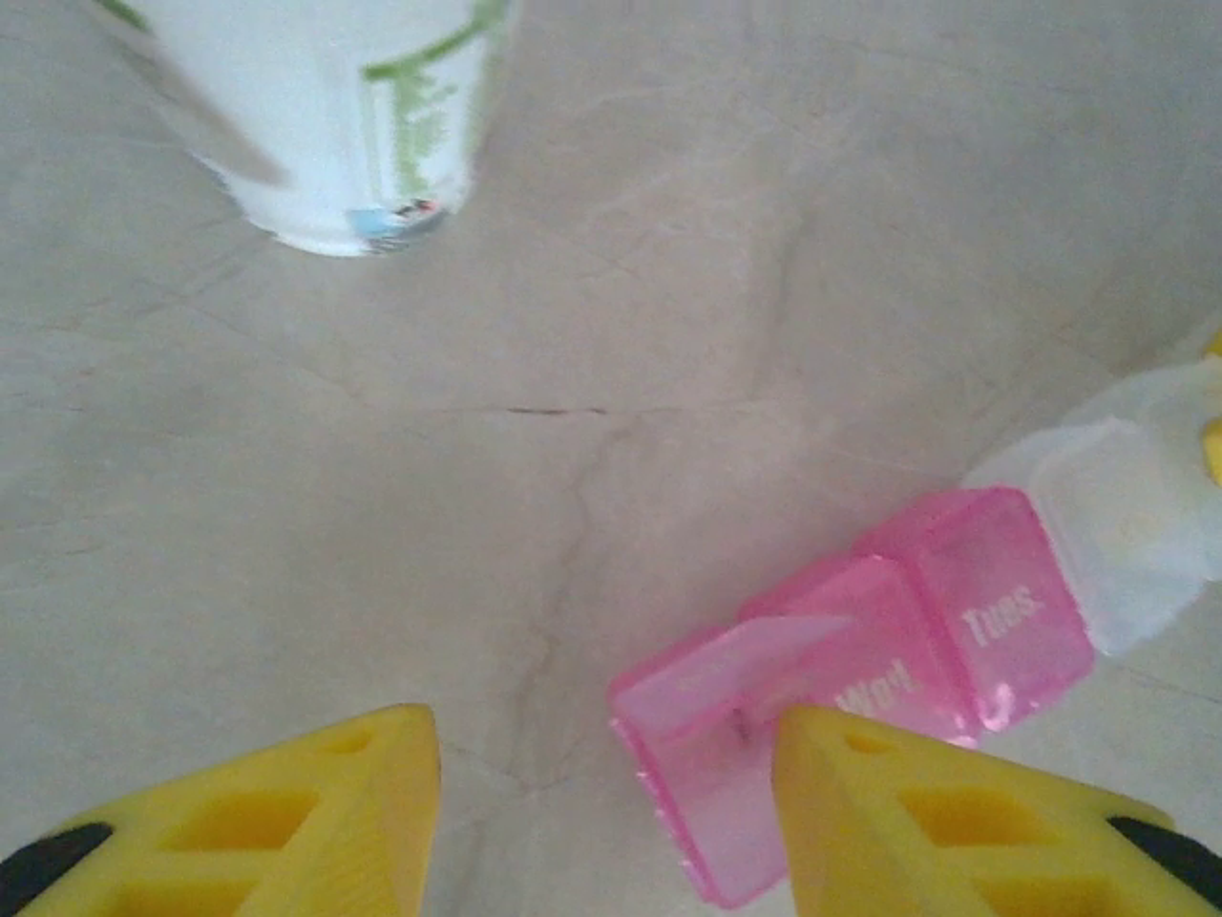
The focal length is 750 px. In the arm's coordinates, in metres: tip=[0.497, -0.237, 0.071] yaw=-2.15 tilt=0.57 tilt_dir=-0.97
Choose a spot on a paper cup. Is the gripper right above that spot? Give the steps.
Paper cup: at (335, 115)
Going straight down, the gripper lands at: (545, 671)
Error right in the image ≈ -0.032 m
Error up in the image ≈ 0.070 m
Image right, in the arm's axes = (cos(yaw), sin(yaw)) = (cos(-2.15), sin(-2.15)) = (-0.547, -0.837)
Image up, in the arm's axes = (-sin(yaw), cos(yaw)) = (0.837, -0.547)
Move = error right × image right + error up × image up = -0.032 × (-0.547, -0.837) + 0.070 × (0.837, -0.547) = (0.076, -0.012) m
Goal = tip + move = (0.497, -0.237) + (0.076, -0.012) = (0.573, -0.249) m
Distance to move = √(0.076² + (-0.012)²) = 0.077 m
Lined up (within 0.02 m)? 0.077 ≥ 0.02, so no
